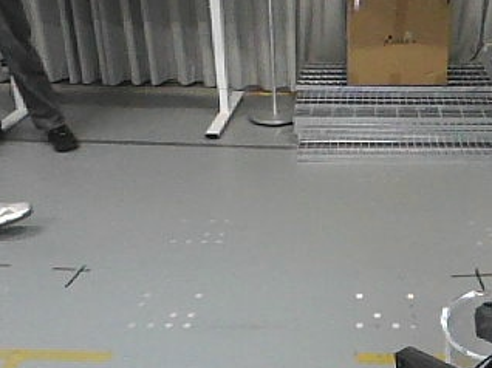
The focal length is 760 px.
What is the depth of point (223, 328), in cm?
223.9
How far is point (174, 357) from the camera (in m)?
2.152
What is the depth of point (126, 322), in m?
2.296
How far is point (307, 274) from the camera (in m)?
2.462
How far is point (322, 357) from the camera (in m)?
2.088
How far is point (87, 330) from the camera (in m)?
2.275
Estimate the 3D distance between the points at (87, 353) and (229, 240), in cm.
69.9
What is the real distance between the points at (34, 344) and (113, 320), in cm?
22.7
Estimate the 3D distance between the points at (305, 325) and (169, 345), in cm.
40.0
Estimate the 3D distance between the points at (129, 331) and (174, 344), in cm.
15.5
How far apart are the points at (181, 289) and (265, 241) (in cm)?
39.5
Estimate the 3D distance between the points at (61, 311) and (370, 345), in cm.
97.6
